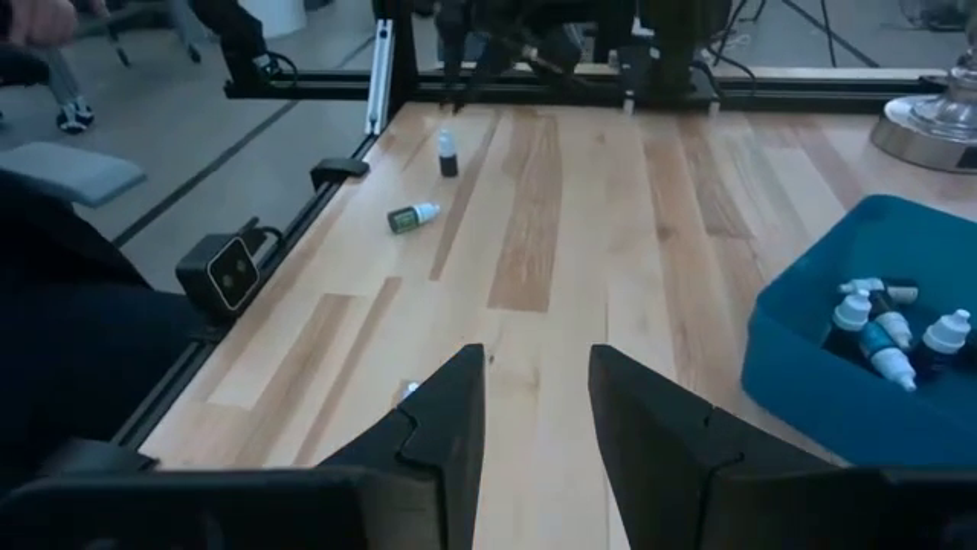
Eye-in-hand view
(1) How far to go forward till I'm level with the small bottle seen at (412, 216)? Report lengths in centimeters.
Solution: The small bottle seen at (412, 216): 34.7 cm.
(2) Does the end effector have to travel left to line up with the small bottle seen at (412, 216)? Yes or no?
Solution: yes
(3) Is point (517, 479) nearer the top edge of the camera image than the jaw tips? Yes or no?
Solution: No.
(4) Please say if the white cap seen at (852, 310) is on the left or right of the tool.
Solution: Easy: right.
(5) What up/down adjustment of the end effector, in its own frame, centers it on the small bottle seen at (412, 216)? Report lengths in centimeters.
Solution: Move 5.0 cm down.
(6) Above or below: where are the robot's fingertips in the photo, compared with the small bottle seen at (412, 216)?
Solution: In the photo, the robot's fingertips are below the small bottle seen at (412, 216).
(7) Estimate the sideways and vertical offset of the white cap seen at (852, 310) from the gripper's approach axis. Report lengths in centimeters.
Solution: Move 21.4 cm right and 7.0 cm down.
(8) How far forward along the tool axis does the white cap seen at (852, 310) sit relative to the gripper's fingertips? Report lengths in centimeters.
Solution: Still 18.3 cm.
